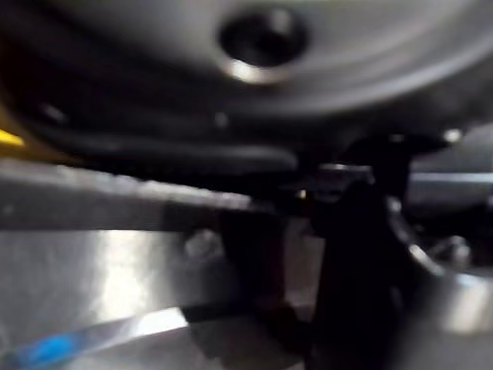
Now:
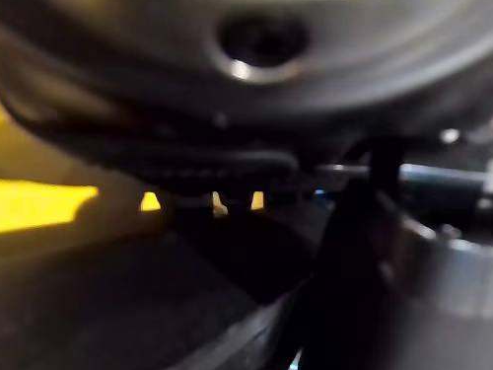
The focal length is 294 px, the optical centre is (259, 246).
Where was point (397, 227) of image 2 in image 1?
on the gripper
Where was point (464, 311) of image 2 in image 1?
moved
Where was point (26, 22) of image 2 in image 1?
on the gripper
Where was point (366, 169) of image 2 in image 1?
on the gripper
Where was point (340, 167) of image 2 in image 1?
on the gripper
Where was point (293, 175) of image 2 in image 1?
on the gripper
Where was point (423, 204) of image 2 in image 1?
on the gripper
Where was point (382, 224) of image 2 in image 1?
on the gripper
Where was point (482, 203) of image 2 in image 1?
on the gripper
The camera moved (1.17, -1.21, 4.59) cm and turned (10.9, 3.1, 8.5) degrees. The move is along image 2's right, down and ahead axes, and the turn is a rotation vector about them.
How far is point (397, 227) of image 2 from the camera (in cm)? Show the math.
Same point in image 1: it moves with the camera, so can't triangulate
Estimated depth ≈ 4.8 cm
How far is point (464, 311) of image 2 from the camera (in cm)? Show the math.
Same point in image 1: it moved, so can't triangulate
Estimated depth ≈ 4.6 cm
